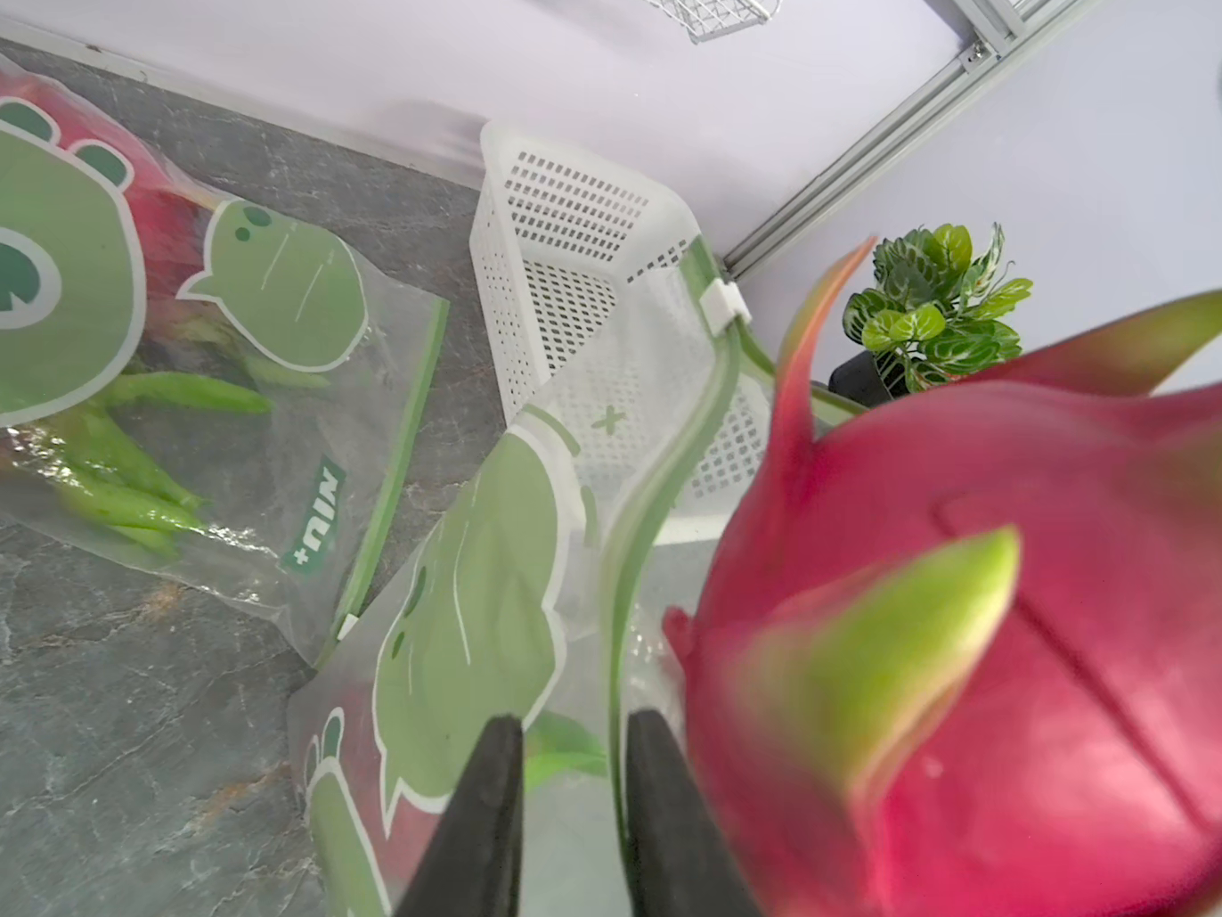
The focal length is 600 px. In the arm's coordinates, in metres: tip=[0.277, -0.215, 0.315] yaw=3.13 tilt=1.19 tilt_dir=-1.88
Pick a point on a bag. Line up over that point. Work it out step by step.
Bag: at (12, 327)
Spot straight below the gripper: (564, 747)
Error right in the picture ≈ -0.142 m
Error up in the picture ≈ 0.164 m
Picture right, in the arm's axes = (cos(yaw), sin(yaw)) = (cos(3.13), sin(3.13)) = (-1.000, 0.012)
Picture up, in the arm's axes = (-sin(yaw), cos(yaw)) = (-0.012, -1.000)
Move = error right × picture right + error up × picture up = -0.142 × (-1.000, 0.012) + 0.164 × (-0.012, -1.000) = (0.140, -0.166) m
Target = tip + move = (0.277, -0.215) + (0.140, -0.166) = (0.417, -0.381) m
Length of the move = √(0.140² + (-0.166)²) = 0.217 m
Lined up before moving (within 0.02 m)? 0.217 ≥ 0.02, so no
